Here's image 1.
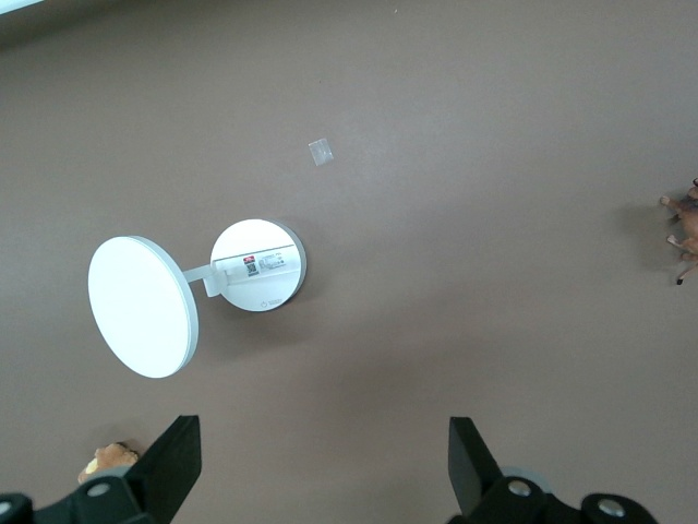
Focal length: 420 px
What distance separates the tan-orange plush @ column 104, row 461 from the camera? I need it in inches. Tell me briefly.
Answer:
Around 23.4 inches.
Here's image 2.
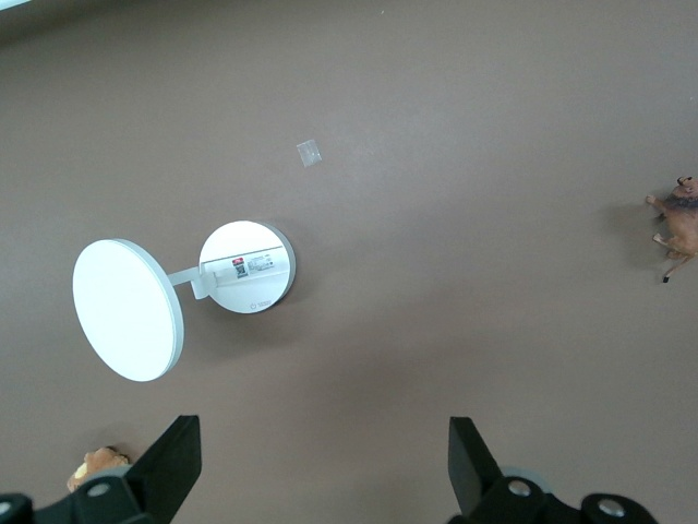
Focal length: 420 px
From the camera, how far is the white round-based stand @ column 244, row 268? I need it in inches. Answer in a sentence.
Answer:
It's 21.2 inches away.
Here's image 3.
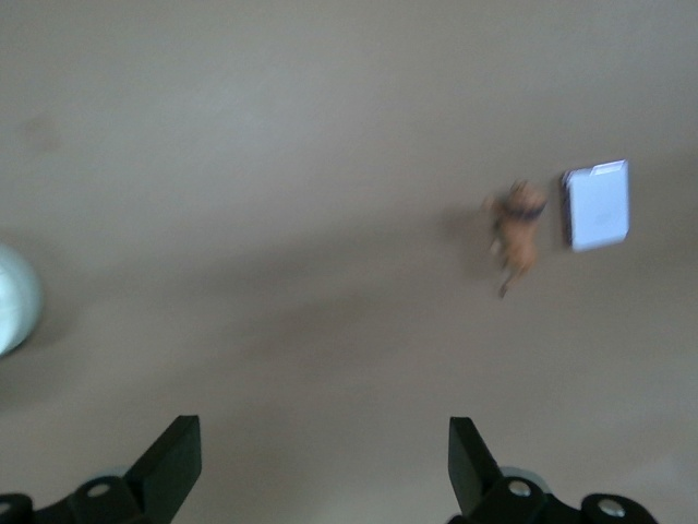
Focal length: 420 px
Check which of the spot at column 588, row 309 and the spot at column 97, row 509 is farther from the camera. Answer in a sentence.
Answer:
My answer is the spot at column 588, row 309.
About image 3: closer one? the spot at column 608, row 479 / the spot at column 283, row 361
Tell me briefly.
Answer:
The spot at column 283, row 361, I think.
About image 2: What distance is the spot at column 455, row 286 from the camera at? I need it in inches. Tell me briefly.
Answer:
Maybe 21.6 inches.
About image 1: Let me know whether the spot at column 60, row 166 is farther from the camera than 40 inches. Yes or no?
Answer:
no
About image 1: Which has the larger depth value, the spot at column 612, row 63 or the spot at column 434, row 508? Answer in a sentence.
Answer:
It would be the spot at column 434, row 508.
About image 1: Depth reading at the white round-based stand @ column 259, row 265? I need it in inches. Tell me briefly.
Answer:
Somewhere near 21.2 inches.
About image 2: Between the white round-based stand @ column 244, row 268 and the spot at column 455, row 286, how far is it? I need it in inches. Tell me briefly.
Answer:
Around 10.7 inches.
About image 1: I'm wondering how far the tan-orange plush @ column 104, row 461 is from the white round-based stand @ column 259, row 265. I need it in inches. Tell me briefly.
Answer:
Best guess: 14.4 inches.
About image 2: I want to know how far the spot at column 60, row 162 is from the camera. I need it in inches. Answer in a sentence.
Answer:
The depth is 22.3 inches.
